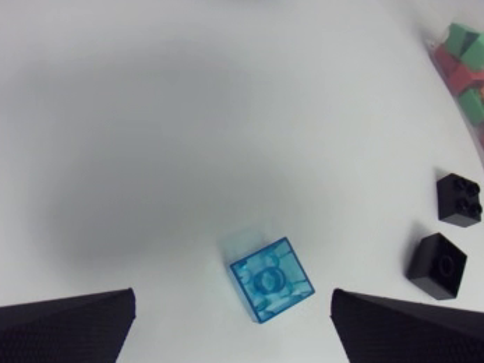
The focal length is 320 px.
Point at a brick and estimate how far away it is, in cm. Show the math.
Pixel: (271, 277)
Edge pixels: (255, 250), (286, 309)
Span in pixels = sqrt((286 - 255)^2 + (309 - 250)^2) = 67 px
Real span: about 3.2 cm
Distance = focal length * real span / span in pixels = 320 * 3.2 / 67 = 15.3 cm
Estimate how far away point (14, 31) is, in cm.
19.4
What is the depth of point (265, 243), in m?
0.176
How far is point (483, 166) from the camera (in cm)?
22.4
